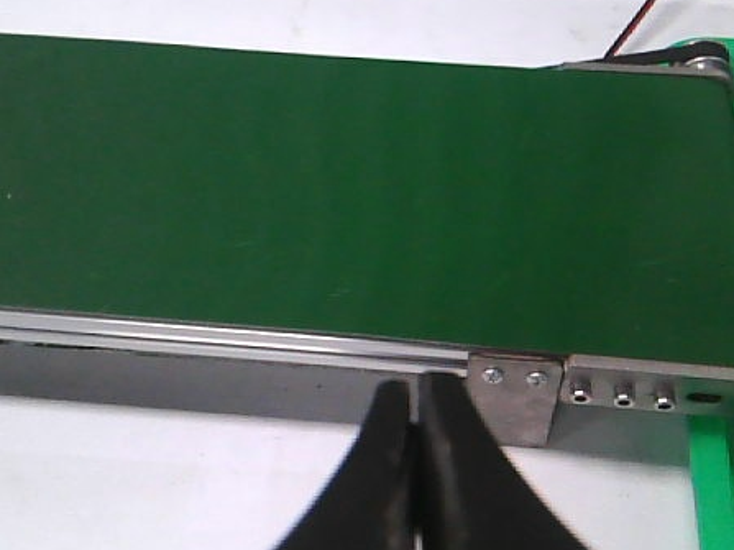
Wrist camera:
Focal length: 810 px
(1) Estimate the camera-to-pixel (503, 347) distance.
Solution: Somewhere near 0.283 m.
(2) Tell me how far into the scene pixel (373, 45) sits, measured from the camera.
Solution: Maybe 0.483 m.
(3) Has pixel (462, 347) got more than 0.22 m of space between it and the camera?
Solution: yes
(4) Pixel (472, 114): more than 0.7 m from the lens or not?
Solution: no
